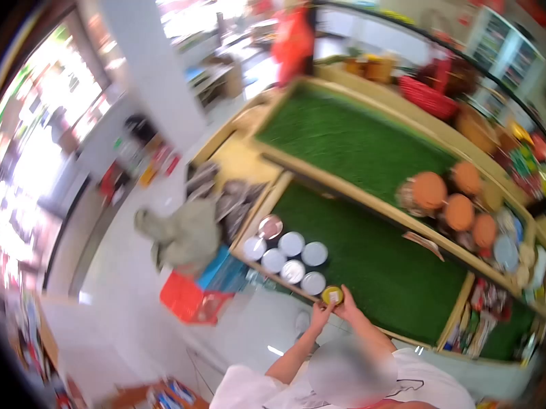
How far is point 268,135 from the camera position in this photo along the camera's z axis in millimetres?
650

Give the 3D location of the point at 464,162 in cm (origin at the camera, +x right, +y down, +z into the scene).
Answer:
(58.3, -13.4, 43.2)

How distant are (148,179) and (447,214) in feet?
7.009

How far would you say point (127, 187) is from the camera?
1.705 meters

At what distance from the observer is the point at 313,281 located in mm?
722

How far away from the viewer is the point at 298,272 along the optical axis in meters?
0.760

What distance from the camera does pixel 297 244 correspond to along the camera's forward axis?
0.816 meters

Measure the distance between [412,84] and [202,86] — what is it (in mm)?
1845

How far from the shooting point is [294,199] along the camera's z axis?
45.44 inches

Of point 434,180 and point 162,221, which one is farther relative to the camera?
point 162,221

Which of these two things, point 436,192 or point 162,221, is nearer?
point 436,192

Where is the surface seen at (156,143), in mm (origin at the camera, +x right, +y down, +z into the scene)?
(-1089, -559, 1661)

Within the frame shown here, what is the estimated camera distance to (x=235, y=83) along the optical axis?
2144 mm

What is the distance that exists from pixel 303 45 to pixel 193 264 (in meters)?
0.978

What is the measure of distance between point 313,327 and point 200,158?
1.076 metres

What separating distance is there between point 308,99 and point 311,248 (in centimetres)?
55.7

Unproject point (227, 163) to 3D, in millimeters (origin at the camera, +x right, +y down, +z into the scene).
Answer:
(-275, -244, 1216)

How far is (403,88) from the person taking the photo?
579 mm

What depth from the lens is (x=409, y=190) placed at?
1.498 ft

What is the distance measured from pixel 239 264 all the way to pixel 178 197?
3.836 ft
